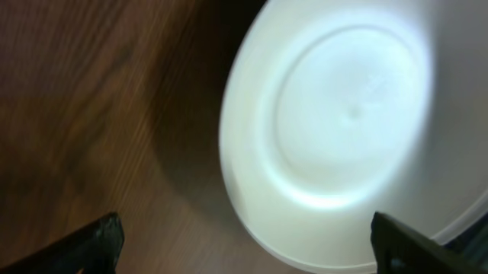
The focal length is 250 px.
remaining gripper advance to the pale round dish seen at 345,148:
9.7 cm
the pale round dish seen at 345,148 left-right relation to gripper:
right
